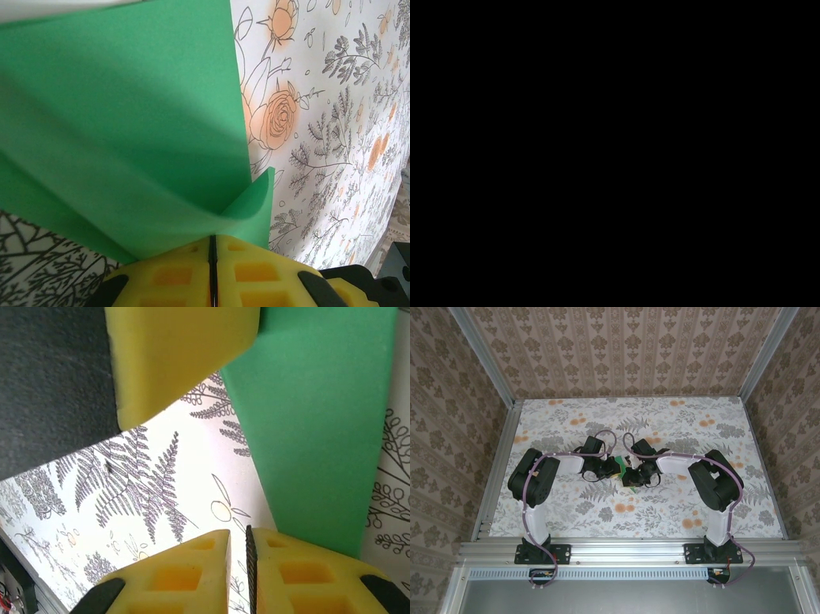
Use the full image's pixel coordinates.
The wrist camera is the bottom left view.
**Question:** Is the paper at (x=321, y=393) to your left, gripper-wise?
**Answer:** no

